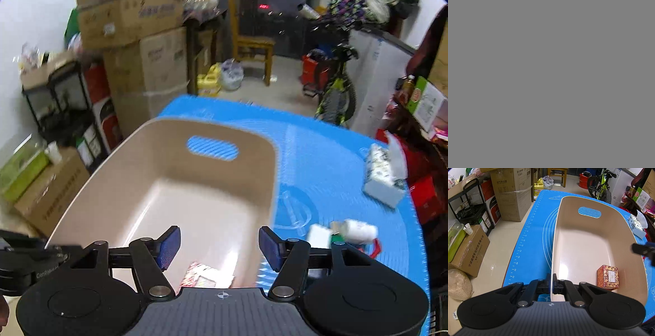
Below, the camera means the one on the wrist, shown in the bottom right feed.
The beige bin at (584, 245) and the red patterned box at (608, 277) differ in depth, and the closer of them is the red patterned box.
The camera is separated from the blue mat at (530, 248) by 27.6 cm.
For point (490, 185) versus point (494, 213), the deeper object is point (494, 213).
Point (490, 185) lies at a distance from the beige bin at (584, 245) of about 94.1 cm.
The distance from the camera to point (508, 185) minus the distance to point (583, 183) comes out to -99.4 cm.
